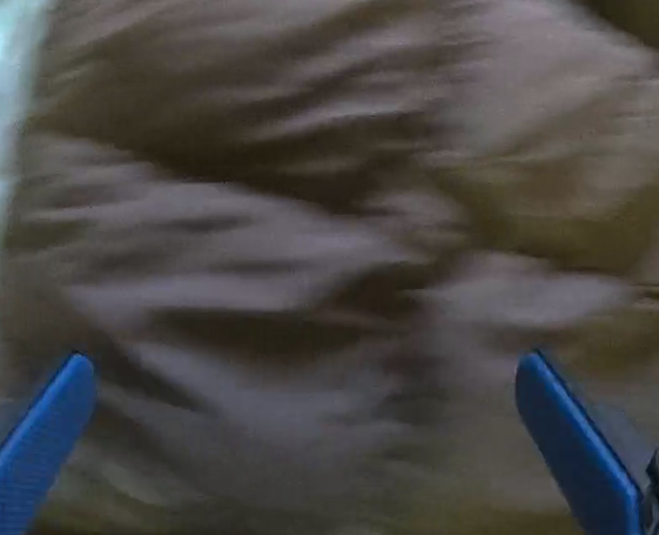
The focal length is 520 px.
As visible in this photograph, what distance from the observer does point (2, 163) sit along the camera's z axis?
149mm

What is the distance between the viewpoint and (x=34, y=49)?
154 millimetres

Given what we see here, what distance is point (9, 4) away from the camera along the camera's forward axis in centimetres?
15.0

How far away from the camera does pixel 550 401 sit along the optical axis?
0.322 feet

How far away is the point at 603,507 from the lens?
7.3cm

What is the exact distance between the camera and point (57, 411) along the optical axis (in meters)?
0.092
